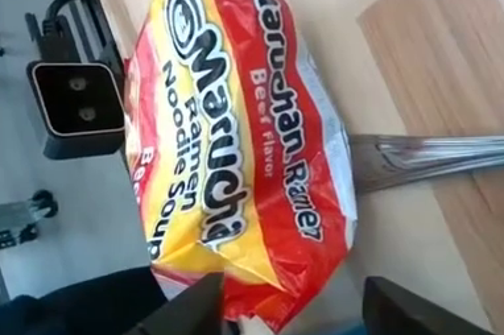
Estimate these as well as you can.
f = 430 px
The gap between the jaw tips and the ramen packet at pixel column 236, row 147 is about 46 mm.
